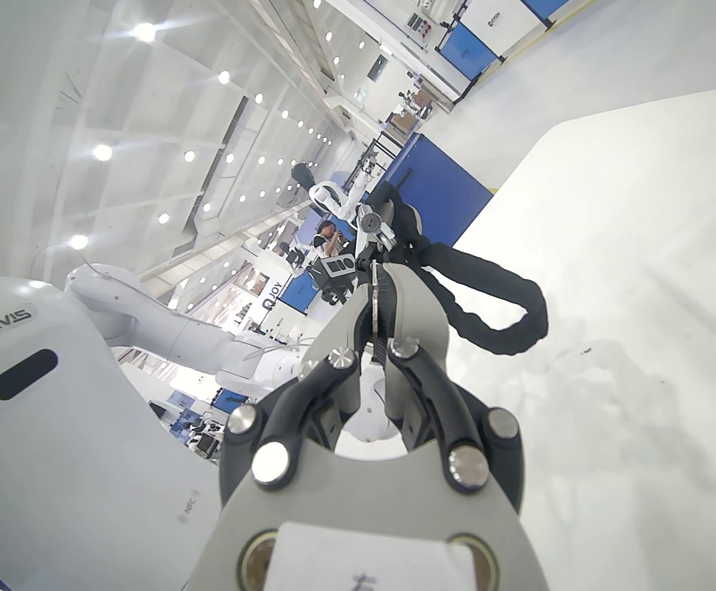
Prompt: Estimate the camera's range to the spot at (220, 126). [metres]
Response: 4.336 m

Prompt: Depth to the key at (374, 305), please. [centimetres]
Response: 11.5 cm

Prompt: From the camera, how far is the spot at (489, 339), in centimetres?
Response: 26.0 cm

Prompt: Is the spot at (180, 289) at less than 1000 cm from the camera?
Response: yes

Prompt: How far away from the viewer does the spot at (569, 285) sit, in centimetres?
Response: 35.9 cm

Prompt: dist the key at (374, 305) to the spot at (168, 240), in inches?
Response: 227.1 in

